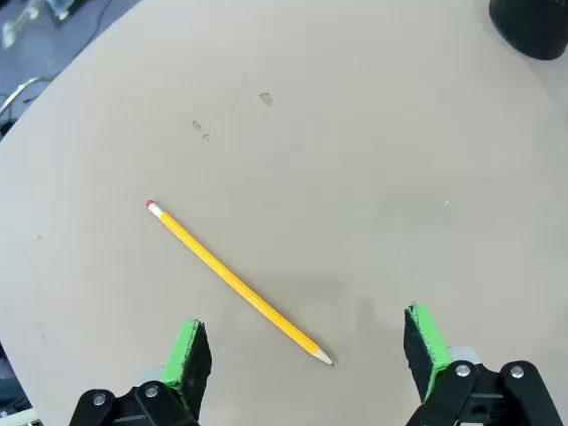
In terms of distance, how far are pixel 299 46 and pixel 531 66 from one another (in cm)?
19.5

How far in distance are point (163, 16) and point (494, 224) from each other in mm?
337

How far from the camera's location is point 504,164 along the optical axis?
232mm

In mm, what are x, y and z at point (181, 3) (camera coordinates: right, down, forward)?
(-99, -201, 302)

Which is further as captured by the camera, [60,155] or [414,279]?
[60,155]

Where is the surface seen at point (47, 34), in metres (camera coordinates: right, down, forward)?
(-1.304, -0.991, 1.556)

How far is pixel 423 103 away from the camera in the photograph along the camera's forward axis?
0.818ft

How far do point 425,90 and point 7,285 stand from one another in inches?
16.96

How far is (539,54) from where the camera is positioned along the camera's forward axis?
0.752ft

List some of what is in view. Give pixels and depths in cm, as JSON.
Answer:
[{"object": "yellow pencil", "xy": [237, 283], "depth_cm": 25.3}]

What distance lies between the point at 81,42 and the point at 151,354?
1791mm

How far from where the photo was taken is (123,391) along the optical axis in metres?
0.26

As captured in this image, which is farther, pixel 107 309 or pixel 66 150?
pixel 66 150

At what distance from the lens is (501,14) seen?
0.23m

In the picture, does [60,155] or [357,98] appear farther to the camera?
[60,155]

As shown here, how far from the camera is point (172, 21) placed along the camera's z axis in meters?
0.30

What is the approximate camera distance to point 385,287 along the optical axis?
0.24 metres

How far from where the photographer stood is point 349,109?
0.849 ft
